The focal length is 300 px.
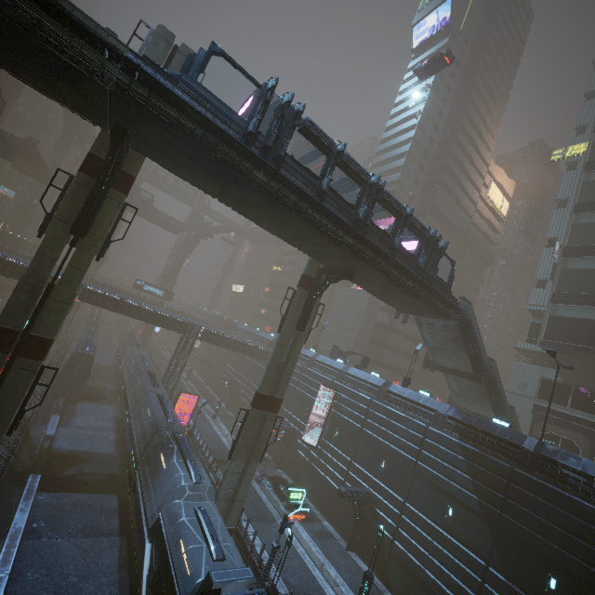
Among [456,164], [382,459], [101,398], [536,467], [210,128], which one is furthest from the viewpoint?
[456,164]

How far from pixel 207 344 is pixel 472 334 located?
5874 centimetres

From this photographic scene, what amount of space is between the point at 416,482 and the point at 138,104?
29137 mm

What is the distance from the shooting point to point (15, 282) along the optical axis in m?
65.4

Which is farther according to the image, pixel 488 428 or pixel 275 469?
pixel 275 469

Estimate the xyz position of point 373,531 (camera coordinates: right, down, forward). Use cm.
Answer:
(616, 1900, 2417)

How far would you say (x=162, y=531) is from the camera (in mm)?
14914

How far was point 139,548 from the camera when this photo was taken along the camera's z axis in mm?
16297

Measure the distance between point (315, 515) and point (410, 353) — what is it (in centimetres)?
3295

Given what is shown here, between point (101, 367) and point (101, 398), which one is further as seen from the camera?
point (101, 367)

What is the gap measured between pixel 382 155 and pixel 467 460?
54.5 m

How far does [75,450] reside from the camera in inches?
1013

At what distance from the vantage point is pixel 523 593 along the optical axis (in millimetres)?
16625

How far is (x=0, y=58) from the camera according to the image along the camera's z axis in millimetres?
11312

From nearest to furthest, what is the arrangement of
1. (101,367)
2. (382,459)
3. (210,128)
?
1. (210,128)
2. (382,459)
3. (101,367)

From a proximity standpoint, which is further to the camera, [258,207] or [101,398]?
[101,398]

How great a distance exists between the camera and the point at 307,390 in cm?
3678

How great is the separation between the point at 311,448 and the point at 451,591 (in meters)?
16.0

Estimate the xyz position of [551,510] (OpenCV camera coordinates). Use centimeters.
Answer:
(1450, 1217, 1697)

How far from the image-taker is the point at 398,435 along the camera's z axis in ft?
84.8

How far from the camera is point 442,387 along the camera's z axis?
58.6 m

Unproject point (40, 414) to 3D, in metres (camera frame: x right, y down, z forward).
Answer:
(-24.44, 11.09, 28.28)

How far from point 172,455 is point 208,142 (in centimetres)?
2193
